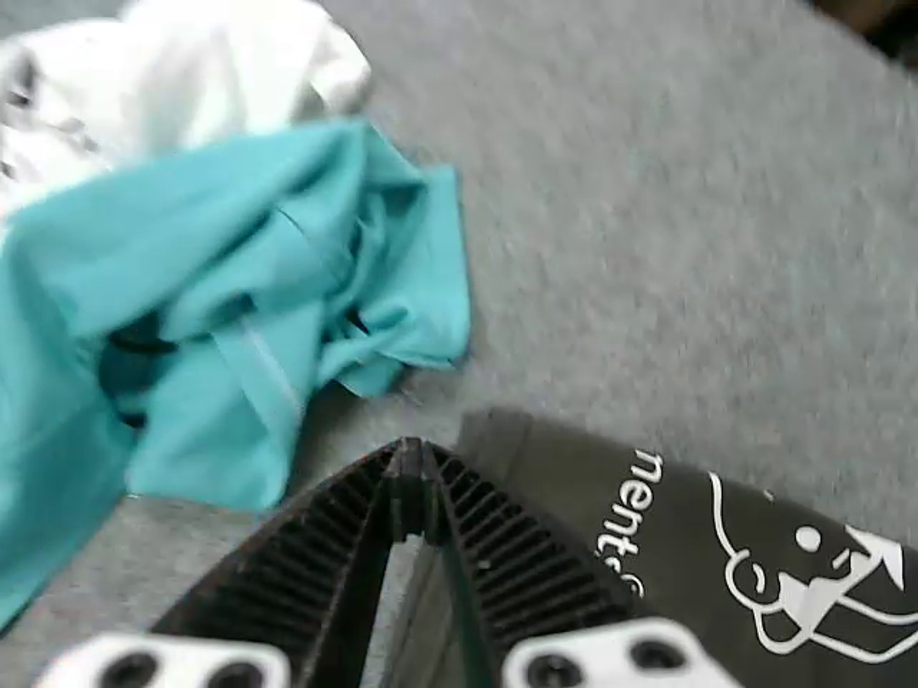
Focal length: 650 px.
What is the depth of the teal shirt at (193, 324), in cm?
25.9
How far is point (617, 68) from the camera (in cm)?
32.2
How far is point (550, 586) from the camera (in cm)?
8.6
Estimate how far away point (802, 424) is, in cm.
30.9
